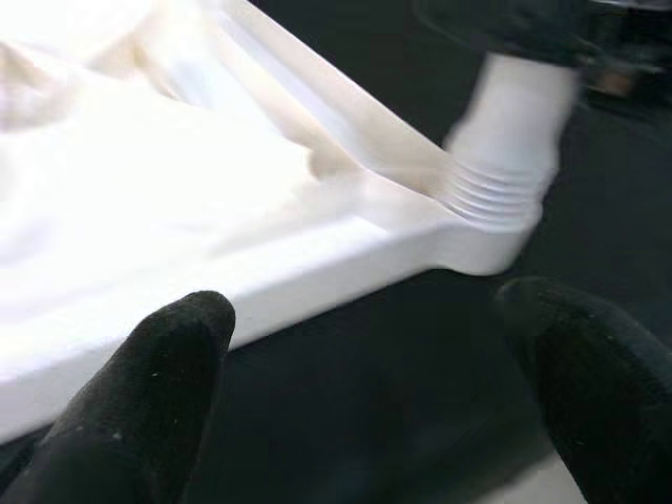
What's the length of the vector from the threaded leg joint at <495, 201> to pixel <146, 337>? (in centimeters) Reply in plain English.
Answer: As the crow flies, the threaded leg joint at <495, 201> to pixel <146, 337> is 17.5 centimeters.
which of pixel <194, 351> and the threaded leg joint at <495, 201> does the camera see from farther away
Reply in plain English.
Answer: Of pixel <194, 351> and the threaded leg joint at <495, 201>, the one farther from the camera is the threaded leg joint at <495, 201>.
Can you measure pixel <194, 351> to pixel <53, 432>? (in centimeters) Reply in plain English.
Answer: The distance of pixel <194, 351> from pixel <53, 432> is about 2.4 centimeters.
Give me the depth of pixel <146, 337>. (in centimeters) Reply in plain English.
Answer: Pixel <146, 337> appears at a camera distance of 7.3 centimeters.
how far away is pixel <375, 443> from the camera in this shot
(in centimeters) Reply in plain English.
Answer: The depth at pixel <375, 443> is 18.5 centimeters.
How far does pixel <352, 470> lie from the point of view of this shot? (in centimeters) Reply in plain English.
Answer: The camera is separated from pixel <352, 470> by 17.7 centimeters.
Which one is closer to the lens, pixel <485, 218> or pixel <202, 371>, in this image? Reply in plain English.
Answer: Of pixel <485, 218> and pixel <202, 371>, the lower depth value goes to pixel <202, 371>.
What's the z-distance of pixel <53, 432> from the camera? (in centimeters) Reply in plain English.
Answer: The distance from the camera to pixel <53, 432> is 6.2 centimeters.
